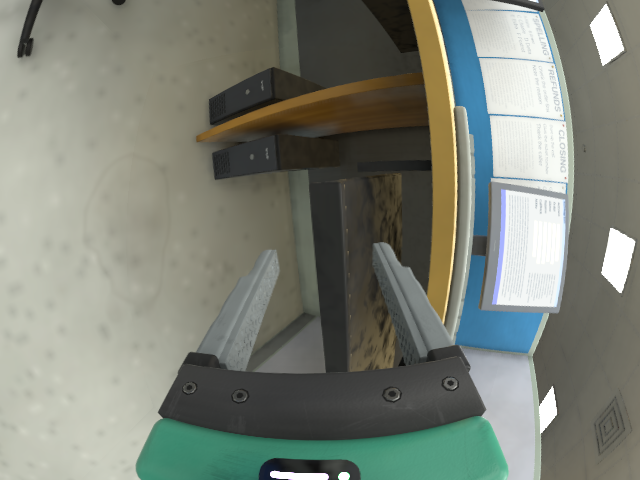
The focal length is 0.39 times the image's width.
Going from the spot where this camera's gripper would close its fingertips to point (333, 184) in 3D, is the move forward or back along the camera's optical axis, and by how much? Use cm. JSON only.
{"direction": "forward", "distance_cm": 3.9}

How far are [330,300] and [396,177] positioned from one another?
0.25m

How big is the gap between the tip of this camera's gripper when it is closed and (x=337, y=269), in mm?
64

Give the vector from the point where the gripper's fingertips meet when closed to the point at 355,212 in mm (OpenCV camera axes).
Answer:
(34, -41, 89)

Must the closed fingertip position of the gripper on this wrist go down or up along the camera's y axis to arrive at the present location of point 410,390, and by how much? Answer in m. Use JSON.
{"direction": "down", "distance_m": 0.024}

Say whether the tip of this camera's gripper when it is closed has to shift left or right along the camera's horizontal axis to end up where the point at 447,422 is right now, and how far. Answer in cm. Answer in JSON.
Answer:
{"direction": "right", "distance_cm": 2.4}

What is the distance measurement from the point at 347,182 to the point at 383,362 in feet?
1.25

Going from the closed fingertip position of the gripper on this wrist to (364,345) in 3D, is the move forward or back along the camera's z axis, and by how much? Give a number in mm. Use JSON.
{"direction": "forward", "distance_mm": 159}

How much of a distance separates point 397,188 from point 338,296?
242 mm

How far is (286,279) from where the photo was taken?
46.91 inches

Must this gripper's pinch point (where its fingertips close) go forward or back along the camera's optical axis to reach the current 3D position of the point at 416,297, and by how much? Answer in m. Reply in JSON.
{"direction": "back", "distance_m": 0.068}

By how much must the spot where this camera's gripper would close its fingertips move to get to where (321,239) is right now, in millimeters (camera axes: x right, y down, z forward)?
(-2, -12, 61)

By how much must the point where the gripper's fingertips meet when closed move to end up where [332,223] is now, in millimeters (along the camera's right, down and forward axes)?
(7, -27, 50)

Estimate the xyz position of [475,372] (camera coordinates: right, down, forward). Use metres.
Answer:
(0.604, 0.515, 0.729)

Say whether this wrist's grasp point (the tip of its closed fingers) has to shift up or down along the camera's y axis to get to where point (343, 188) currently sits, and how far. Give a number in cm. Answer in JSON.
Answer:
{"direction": "up", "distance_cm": 5.6}

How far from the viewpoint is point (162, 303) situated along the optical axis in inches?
25.85

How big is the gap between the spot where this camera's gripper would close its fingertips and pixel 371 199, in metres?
0.15

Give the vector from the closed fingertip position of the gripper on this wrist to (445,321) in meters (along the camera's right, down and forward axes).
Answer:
(0.158, 0.093, 0.109)

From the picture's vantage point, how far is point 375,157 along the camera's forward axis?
0.89 m

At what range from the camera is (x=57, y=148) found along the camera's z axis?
333mm
